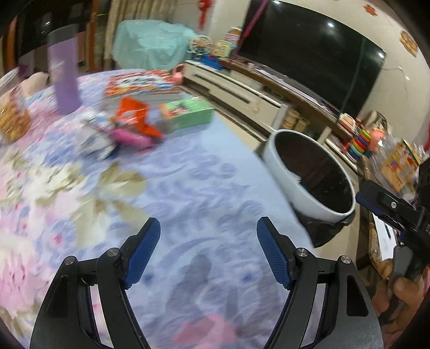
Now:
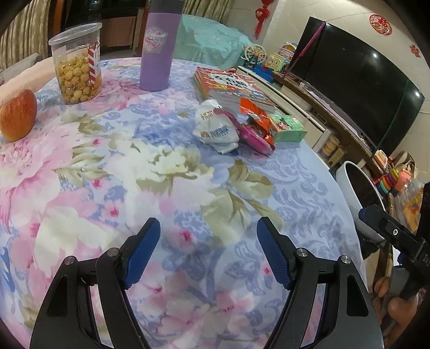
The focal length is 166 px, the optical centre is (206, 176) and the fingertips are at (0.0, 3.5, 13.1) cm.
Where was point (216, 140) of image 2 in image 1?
[90, 149]
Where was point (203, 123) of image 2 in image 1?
[79, 136]
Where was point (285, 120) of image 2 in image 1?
[184, 104]
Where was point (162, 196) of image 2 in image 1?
[47, 210]
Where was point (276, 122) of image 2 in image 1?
[171, 109]
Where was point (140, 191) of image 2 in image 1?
[36, 208]
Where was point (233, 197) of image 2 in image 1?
[99, 201]
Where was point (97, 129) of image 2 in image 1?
[23, 163]
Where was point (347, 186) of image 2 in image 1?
[273, 160]
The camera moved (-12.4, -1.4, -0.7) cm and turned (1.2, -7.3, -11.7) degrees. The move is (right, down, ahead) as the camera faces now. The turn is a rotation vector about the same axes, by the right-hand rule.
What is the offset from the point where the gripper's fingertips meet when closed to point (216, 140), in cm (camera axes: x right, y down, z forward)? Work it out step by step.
Same point in image 1: (90, 149)
Lens distortion: too large to triangulate
Estimated depth ≈ 19.2 cm
Right of the camera = (x - centre x) · depth / focal length = (216 - 206) · 19.2 / 166 = 1.2 cm
Down from the camera = (y - centre y) · depth / focal length = (140 - 176) · 19.2 / 166 = -4.2 cm
From the fingertips = (right, down, depth) - fingertips = (1.2, -4.2, 19.2) - (0.0, 3.5, 13.1) = (1.2, -7.7, 6.1) cm
Between the fingers? no
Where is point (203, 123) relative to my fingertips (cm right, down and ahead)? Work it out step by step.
Same point in image 1: (79, 136)
Lens distortion: too large to triangulate
Estimated depth ≈ 18.6 cm
Right of the camera ≈ -0.4 cm
Down from the camera ≈ -6.3 cm
From the fingertips = (right, down, depth) - fingertips = (-0.4, -6.3, 18.6) - (0.0, 3.5, 13.1) = (-0.4, -9.8, 5.5) cm
Between the fingers? no
